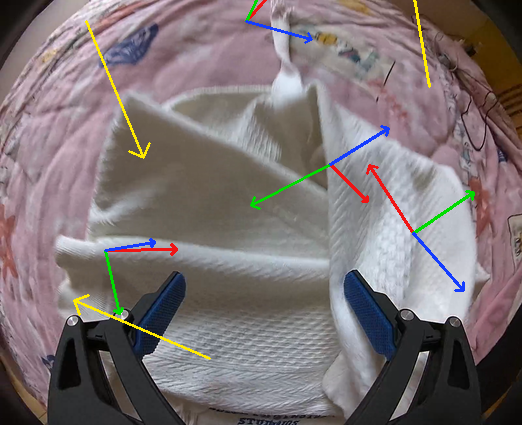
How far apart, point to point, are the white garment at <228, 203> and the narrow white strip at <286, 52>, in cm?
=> 21.5 centimetres.
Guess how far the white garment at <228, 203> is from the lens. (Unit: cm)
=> 14.4 centimetres.
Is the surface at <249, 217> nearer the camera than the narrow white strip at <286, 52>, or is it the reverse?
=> The surface at <249, 217>.
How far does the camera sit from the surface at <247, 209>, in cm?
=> 14.5 centimetres.
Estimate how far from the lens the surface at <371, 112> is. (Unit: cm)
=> 19.5 centimetres.
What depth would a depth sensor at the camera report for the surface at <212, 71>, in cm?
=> 18.0 centimetres.
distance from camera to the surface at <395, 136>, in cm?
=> 19.5 centimetres.
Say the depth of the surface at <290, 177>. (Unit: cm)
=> 14.5 centimetres.
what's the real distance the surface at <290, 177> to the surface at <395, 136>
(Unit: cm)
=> 16.9 centimetres.
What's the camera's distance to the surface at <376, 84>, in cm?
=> 21.0 centimetres.
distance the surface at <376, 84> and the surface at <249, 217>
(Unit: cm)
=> 26.8 centimetres.
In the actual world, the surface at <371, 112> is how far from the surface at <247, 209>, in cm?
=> 19.5 centimetres.
